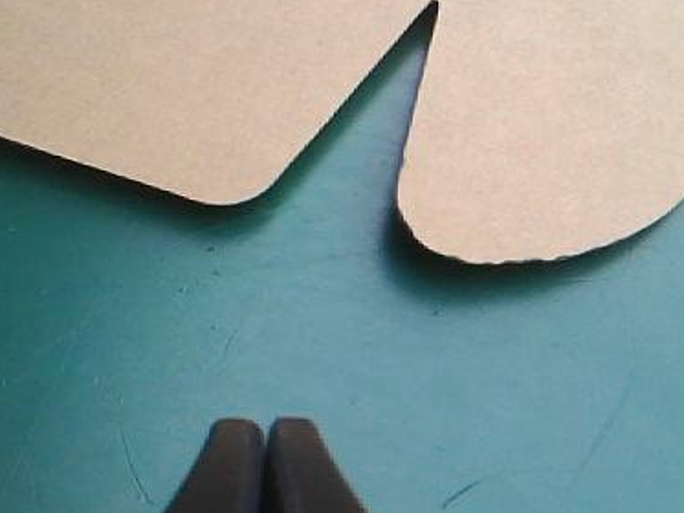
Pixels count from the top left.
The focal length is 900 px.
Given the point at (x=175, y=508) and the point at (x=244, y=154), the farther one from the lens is the point at (x=244, y=154).
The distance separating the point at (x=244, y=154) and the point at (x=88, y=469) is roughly 10 cm.
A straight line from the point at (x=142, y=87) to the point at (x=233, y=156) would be 4 cm long.
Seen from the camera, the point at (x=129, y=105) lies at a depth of 27 cm.
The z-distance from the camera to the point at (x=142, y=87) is 28 cm.
